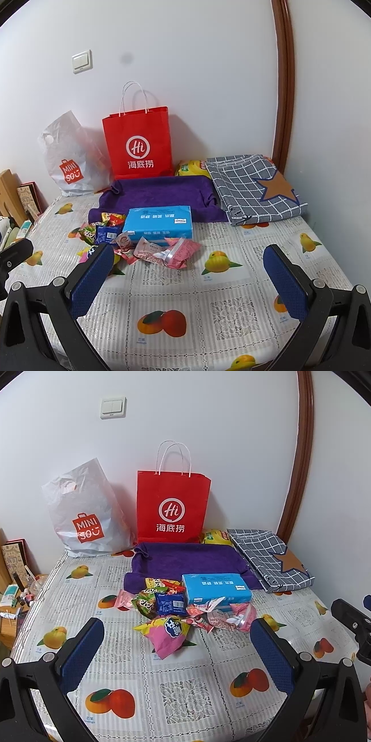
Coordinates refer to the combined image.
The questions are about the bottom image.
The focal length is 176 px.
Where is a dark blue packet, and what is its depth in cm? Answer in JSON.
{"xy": [170, 603], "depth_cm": 33.7}
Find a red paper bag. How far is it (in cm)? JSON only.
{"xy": [172, 508], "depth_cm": 54.4}
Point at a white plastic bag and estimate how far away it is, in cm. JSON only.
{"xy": [86, 519], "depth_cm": 47.2}
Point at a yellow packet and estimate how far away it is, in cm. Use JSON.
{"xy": [215, 536], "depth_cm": 66.6}
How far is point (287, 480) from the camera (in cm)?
62.6
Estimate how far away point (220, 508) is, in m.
0.682
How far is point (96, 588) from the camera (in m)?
0.429
